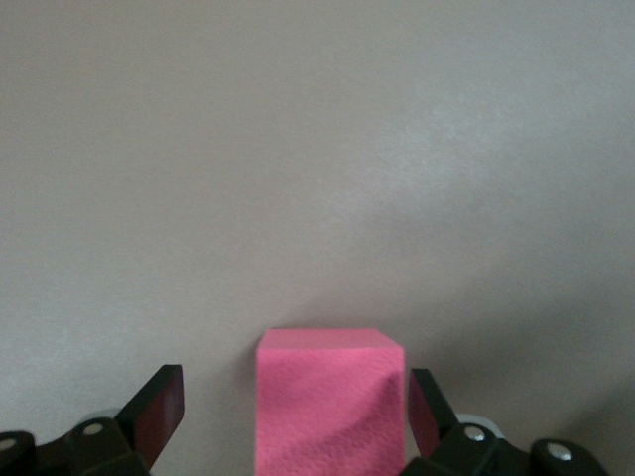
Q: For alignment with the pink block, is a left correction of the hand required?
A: No
